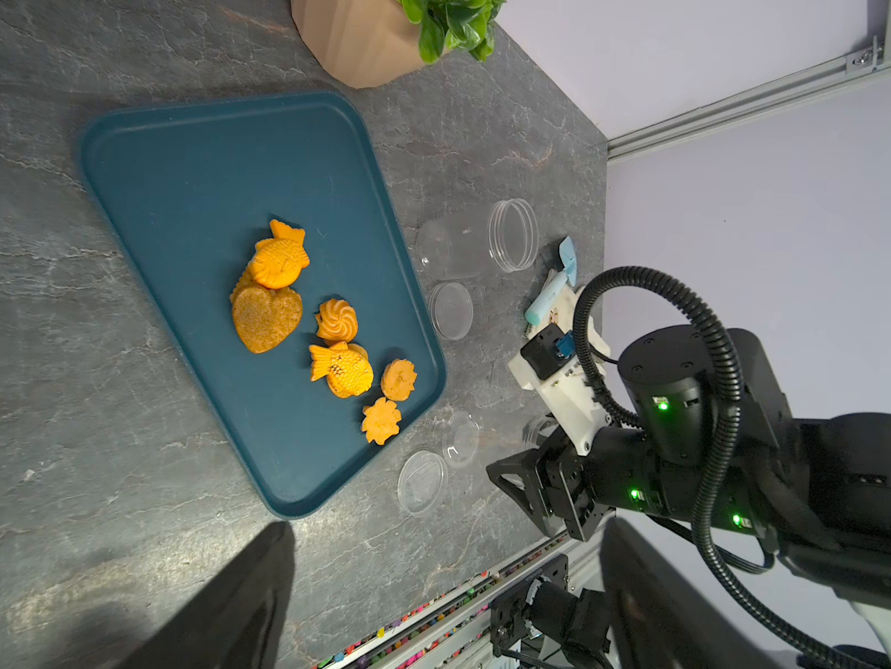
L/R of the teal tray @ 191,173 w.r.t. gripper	left
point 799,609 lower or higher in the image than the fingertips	lower
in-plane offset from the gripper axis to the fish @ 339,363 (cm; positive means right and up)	(-8.5, -8.2)
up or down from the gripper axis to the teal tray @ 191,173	up
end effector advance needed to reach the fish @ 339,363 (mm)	214
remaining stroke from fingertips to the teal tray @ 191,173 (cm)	22.3
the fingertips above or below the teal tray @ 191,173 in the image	below
